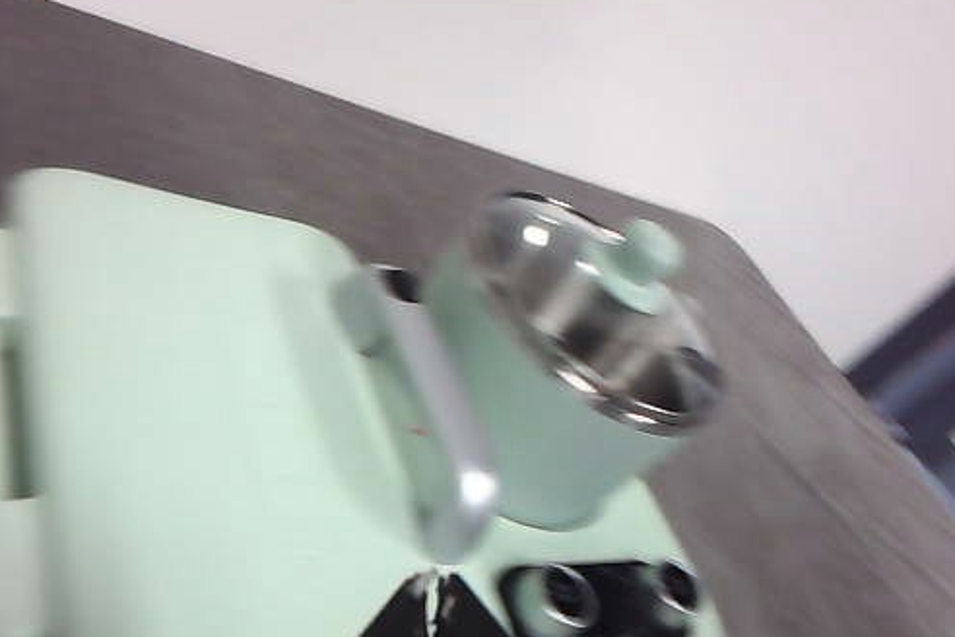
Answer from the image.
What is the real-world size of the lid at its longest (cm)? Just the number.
15.3
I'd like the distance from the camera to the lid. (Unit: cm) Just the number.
43.4
